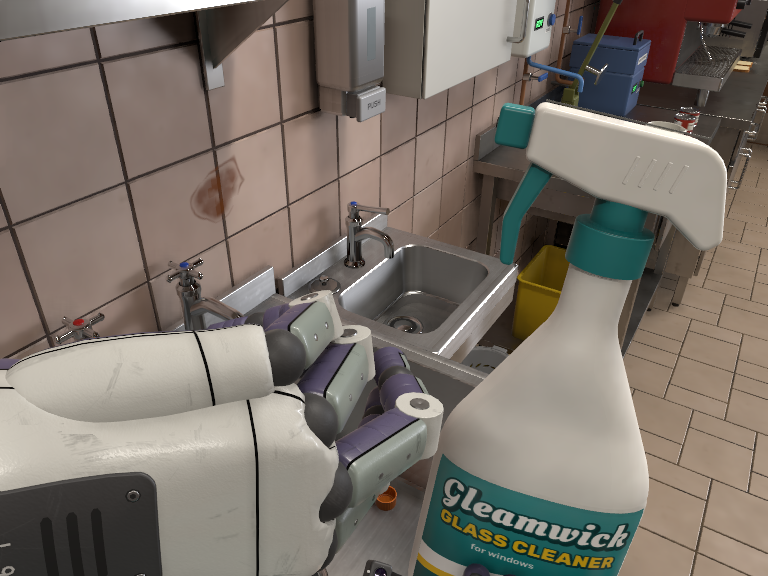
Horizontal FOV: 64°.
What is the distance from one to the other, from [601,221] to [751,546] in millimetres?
1951

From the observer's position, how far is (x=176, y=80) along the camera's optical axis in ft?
2.900

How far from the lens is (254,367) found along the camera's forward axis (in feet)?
0.482

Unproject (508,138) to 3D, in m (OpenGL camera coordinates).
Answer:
(0.051, 0.061, -0.252)

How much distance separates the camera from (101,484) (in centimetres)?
13.8

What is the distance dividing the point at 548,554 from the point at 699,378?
240.0cm

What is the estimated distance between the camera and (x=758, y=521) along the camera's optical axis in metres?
1.834

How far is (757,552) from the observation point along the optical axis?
1745 mm

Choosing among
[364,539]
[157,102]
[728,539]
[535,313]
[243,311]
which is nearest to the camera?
[157,102]

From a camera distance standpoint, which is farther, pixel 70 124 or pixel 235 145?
pixel 235 145

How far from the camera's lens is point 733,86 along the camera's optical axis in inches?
108.37

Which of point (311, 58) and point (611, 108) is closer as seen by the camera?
point (311, 58)

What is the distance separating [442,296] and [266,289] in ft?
1.535

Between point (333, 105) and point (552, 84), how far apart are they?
1.487 m

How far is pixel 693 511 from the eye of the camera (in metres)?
1.861

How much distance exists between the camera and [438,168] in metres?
1.723

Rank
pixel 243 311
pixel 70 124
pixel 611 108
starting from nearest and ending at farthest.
pixel 70 124
pixel 243 311
pixel 611 108

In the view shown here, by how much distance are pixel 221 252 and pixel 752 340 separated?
7.945ft

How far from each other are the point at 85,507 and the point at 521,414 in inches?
7.71

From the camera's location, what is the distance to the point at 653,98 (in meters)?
2.562

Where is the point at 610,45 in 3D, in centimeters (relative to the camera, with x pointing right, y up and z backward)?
(82.1, 87.9, -222.1)

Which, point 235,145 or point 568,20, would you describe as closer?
point 235,145

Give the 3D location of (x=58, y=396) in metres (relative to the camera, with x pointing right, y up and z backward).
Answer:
(-0.074, -0.025, -0.139)
